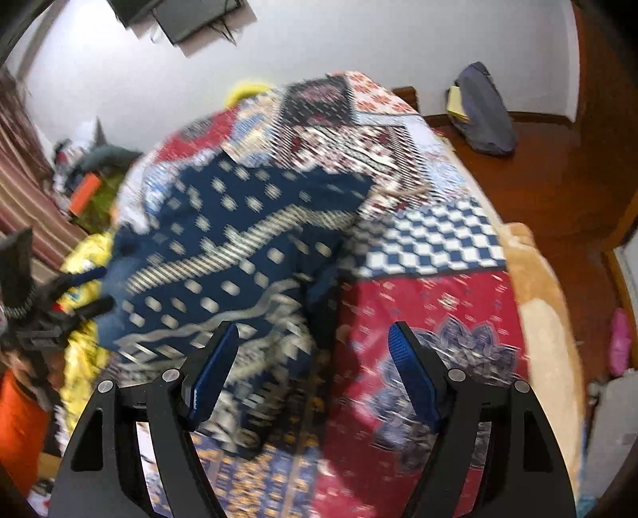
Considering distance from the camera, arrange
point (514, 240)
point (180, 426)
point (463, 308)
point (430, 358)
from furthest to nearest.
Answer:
point (514, 240) → point (463, 308) → point (430, 358) → point (180, 426)

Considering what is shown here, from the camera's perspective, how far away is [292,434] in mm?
156

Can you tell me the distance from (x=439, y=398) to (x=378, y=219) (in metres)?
0.226

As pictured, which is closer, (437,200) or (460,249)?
(460,249)

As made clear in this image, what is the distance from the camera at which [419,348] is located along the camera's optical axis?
0.085 meters

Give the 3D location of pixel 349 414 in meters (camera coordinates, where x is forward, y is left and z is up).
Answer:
(0.151, -0.027, -0.108)

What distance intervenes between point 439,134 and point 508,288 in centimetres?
121.6

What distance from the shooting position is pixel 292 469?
0.134 metres

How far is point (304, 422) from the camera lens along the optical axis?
0.160 m

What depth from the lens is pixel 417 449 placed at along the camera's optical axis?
4.49 inches

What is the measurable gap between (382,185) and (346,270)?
0.156m

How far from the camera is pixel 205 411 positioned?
0.218ft

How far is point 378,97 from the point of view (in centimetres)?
42.4

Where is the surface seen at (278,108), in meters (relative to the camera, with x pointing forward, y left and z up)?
(0.408, 0.063, 0.304)

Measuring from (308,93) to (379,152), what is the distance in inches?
9.47

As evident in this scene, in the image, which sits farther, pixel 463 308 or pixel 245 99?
pixel 245 99

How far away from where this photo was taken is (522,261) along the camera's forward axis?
6.57 inches
